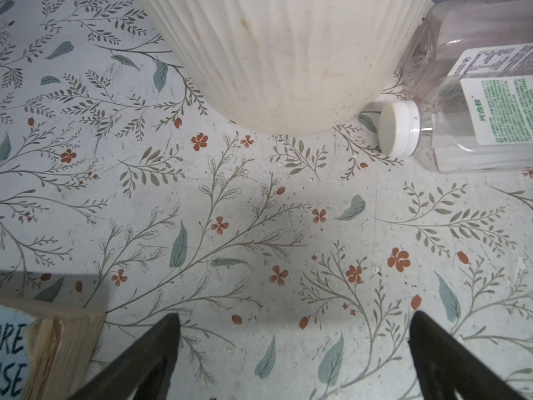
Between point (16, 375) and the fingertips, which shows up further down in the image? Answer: Point (16, 375).
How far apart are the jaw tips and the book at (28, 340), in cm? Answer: 16.6 cm.
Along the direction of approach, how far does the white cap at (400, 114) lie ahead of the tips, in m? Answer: 0.110 m.
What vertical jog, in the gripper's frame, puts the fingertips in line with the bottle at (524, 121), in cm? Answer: Up by 5.6 cm.
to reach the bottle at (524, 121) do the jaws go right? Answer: Yes.
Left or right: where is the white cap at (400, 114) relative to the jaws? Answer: Right.
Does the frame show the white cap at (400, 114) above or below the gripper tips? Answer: Above.
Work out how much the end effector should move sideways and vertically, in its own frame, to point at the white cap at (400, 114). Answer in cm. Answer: Right by 7.7 cm, then up by 5.9 cm.
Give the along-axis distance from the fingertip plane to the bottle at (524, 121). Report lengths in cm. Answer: 10.3 cm.
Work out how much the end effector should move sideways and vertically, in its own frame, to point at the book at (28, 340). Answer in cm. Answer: Left by 15.7 cm, then down by 4.7 cm.
